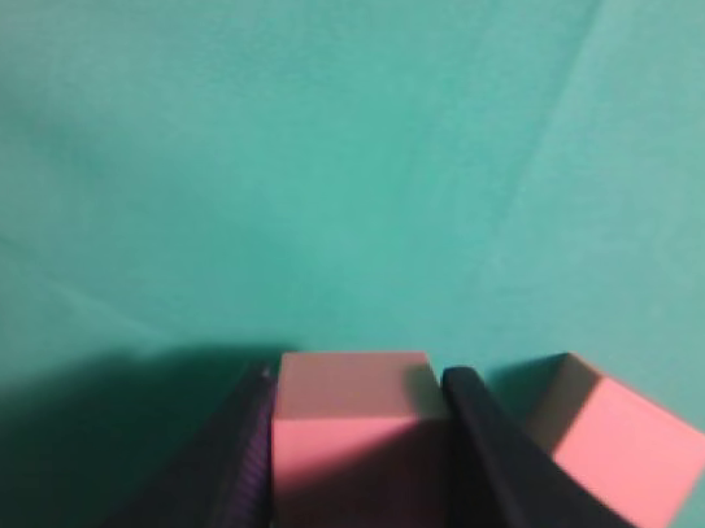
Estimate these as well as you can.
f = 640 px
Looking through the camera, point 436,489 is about 0.11 m away.
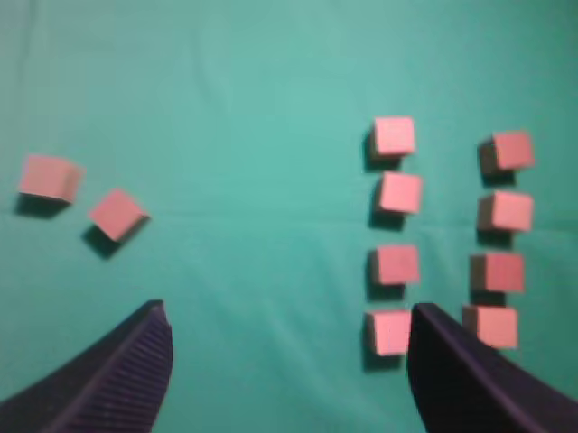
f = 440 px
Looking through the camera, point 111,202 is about 0.33 m away.
